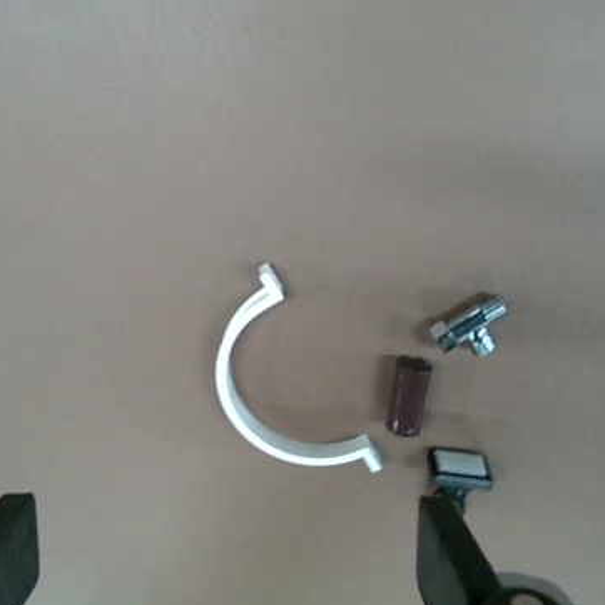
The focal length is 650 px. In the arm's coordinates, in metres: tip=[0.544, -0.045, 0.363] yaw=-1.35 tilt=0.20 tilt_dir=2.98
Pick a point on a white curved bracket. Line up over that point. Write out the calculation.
White curved bracket: at (326, 455)
Going straight down, the gripper lands at: (287, 243)
Offset right in the image ~ 0.031 m
Offset up in the image ~ -0.182 m
Image right, in the arm's axes = (cos(yaw), sin(yaw)) = (cos(-1.35), sin(-1.35)) = (0.219, -0.976)
Image up, in the arm's axes = (-sin(yaw), cos(yaw)) = (0.976, 0.219)
Move = offset right * image right + offset up * image up = 0.031 * (0.219, -0.976) + (-0.182) * (0.976, 0.219) = (-0.171, -0.070) m
New position = tip + move = (0.544, -0.045) + (-0.171, -0.070) = (0.373, -0.115) m
Length of the move = sqrt((-0.171)**2 + (-0.070)**2) = 0.185 m
Already lined up (within 0.02 m)? 0.185 >= 0.02, so no
